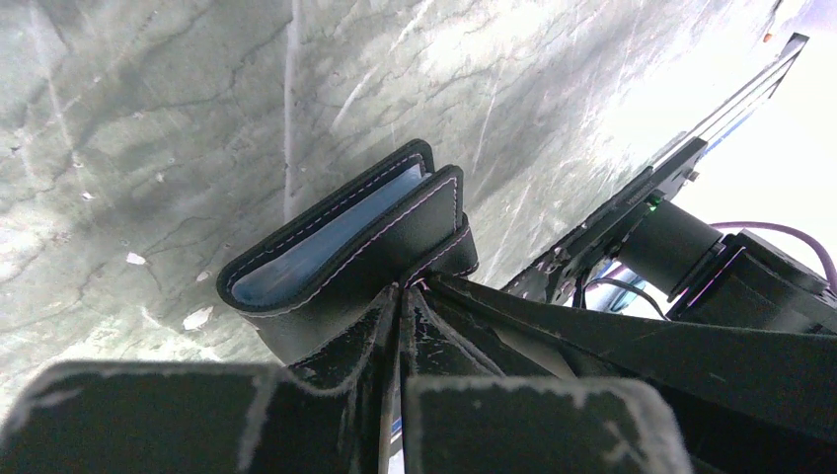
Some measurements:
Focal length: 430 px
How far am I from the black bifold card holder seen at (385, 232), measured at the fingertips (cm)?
3.6
